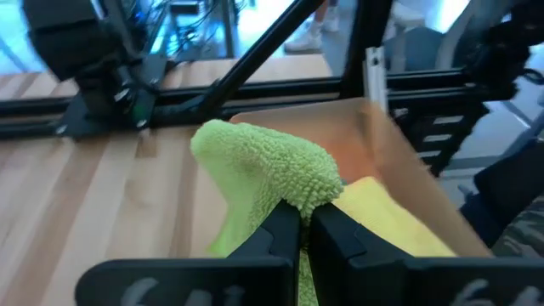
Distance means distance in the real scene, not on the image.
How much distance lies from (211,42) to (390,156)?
2281 mm

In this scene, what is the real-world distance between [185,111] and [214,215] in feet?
0.565

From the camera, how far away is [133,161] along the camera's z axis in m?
0.363

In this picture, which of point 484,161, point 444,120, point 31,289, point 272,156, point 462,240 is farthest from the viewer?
point 484,161

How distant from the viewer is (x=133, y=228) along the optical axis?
298 millimetres

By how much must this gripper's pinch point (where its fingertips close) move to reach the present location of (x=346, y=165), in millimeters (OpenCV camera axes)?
(83, -7, 247)

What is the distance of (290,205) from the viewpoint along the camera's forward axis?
91mm

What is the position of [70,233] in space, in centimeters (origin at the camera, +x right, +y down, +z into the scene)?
(-21.9, 8.3, 29.4)

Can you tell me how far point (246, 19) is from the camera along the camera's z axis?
2552 millimetres

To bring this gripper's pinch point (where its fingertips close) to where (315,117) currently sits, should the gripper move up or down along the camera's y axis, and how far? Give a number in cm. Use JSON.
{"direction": "up", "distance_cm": 6.8}

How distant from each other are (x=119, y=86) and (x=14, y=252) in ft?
0.722

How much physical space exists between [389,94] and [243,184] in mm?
377

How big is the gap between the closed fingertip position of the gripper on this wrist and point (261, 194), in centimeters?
1.7

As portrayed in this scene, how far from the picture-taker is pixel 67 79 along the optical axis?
326 millimetres

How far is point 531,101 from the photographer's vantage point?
168.4cm

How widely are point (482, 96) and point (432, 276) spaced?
1.677 feet

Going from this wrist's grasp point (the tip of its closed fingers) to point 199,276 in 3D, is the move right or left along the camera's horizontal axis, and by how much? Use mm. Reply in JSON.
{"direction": "left", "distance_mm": 20}

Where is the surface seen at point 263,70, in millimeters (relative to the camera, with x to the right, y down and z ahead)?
(-21, -157, 503)

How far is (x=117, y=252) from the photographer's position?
28.0 cm

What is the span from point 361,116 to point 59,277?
37.6 centimetres

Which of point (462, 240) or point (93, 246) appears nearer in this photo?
point (462, 240)

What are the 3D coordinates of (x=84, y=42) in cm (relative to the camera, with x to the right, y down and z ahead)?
(-21.1, -12.6, 30.2)

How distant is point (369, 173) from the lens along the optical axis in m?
0.346

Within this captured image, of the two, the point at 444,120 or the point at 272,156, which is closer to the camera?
the point at 272,156

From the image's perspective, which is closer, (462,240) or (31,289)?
(462,240)

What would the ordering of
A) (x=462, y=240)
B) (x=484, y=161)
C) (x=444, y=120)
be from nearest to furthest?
(x=462, y=240) → (x=444, y=120) → (x=484, y=161)

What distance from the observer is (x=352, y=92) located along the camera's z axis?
391 mm
